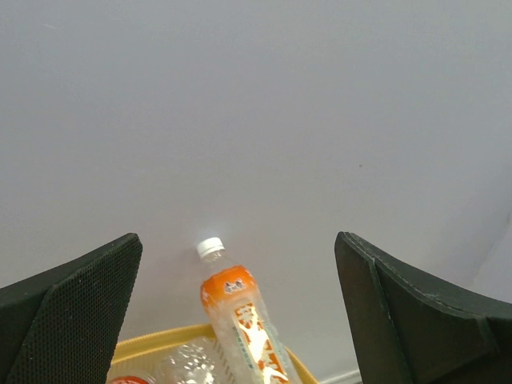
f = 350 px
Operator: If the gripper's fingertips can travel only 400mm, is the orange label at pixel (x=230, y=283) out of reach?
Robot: No
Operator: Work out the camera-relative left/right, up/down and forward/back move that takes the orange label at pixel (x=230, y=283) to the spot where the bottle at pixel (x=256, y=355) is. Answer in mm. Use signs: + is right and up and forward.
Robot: 27, -64, -25
